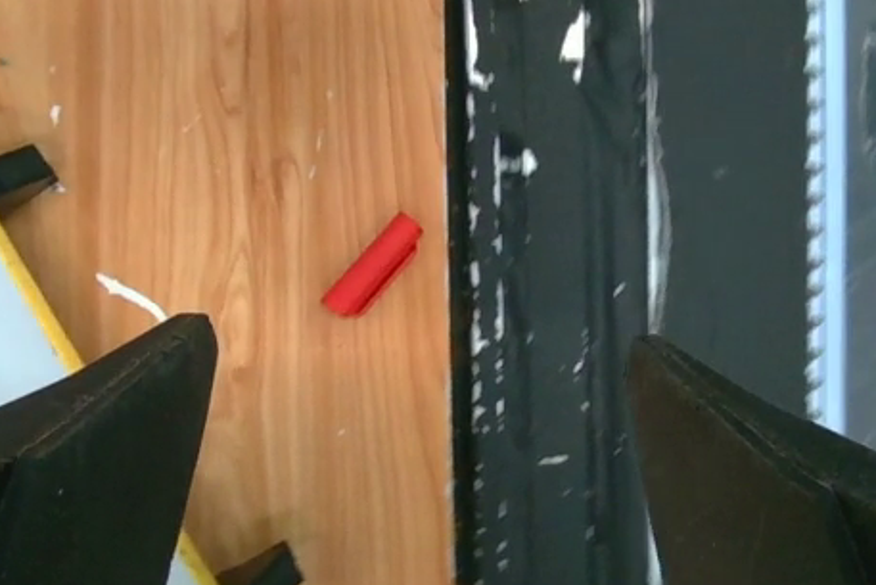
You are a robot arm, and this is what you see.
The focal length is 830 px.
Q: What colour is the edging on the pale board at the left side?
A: The edging is yellow.
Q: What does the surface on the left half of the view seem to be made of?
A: It looks like wood, or a wood-grain laminate.
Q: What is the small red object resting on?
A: It is resting on a light brown surface with a wood-grain pattern.
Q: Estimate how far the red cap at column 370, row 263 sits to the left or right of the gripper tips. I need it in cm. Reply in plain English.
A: For the red cap at column 370, row 263: 1.8 centimeters to the left.
